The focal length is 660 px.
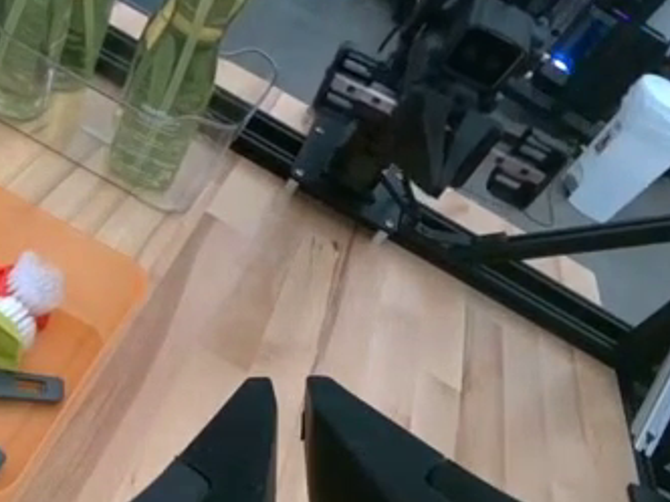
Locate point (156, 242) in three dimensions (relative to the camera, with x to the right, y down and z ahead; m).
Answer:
(-0.150, -0.007, 0.532)

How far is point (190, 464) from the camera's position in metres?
0.071

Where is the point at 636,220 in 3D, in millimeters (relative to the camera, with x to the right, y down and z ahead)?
(283, -27, 676)

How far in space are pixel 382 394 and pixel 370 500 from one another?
0.483 metres

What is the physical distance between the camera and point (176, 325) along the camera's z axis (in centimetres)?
48.0

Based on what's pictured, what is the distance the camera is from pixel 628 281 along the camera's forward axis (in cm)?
324.3

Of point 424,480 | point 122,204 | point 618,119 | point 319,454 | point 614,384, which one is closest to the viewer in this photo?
point 424,480

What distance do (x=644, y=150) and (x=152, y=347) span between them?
11.021 feet

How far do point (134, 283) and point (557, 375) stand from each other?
467mm

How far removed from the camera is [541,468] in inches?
22.85

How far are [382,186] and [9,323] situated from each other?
0.456 metres

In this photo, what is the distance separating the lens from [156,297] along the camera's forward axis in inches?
19.27

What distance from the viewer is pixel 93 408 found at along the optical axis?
1.296 feet

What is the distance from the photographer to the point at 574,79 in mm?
4040

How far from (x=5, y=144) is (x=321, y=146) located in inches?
13.05

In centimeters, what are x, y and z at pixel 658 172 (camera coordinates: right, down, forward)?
(151.3, -36.3, 339.9)

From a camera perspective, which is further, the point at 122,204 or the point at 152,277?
the point at 122,204

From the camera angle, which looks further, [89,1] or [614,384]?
[614,384]

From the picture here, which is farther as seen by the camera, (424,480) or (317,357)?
(317,357)

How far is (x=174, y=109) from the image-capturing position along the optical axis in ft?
1.752

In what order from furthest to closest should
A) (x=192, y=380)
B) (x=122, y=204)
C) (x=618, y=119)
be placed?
(x=618, y=119) → (x=122, y=204) → (x=192, y=380)

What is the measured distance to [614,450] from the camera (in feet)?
2.148

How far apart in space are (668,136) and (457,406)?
3134 mm
